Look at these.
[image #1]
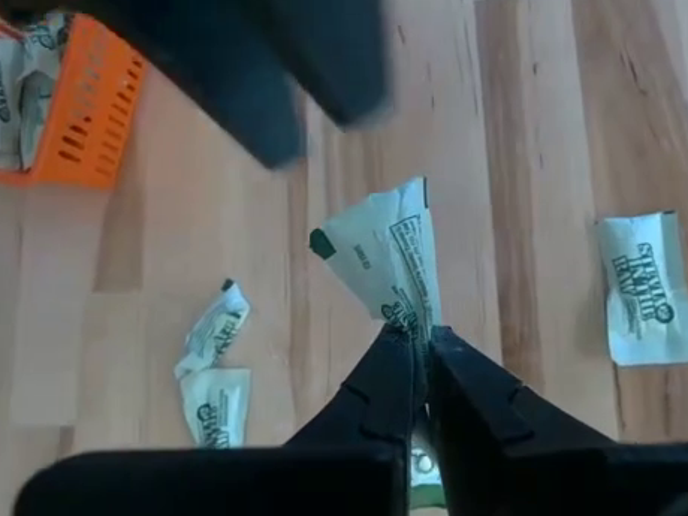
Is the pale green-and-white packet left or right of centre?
right

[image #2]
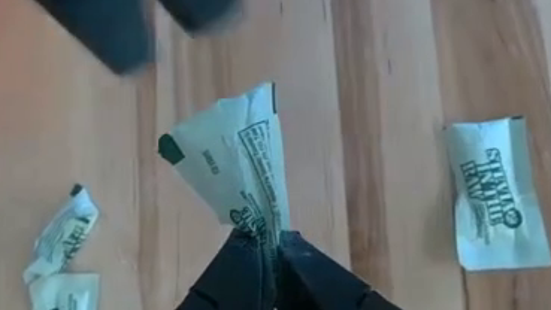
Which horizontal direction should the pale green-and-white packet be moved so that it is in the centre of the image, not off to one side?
left

